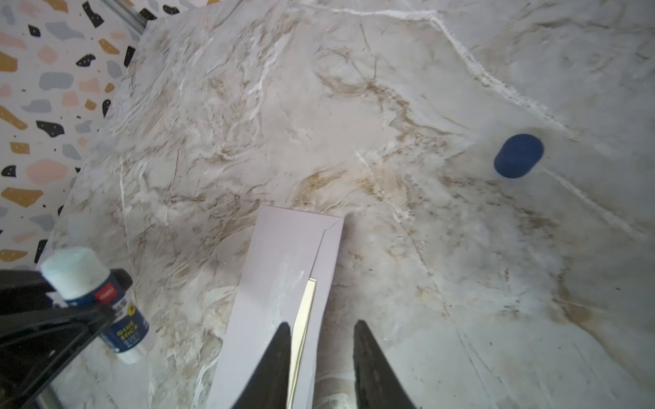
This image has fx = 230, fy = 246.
Question: For a robot that picked up the letter at (x=306, y=304), which way would it carry it to reach the glue stick at (x=128, y=330), left or right in the frame?
Answer: Left

Question: Assess: does a 17 centimetres forward motion of the gripper leave the fingertips short of the letter at (x=306, y=304)? (Y/N)
Answer: N

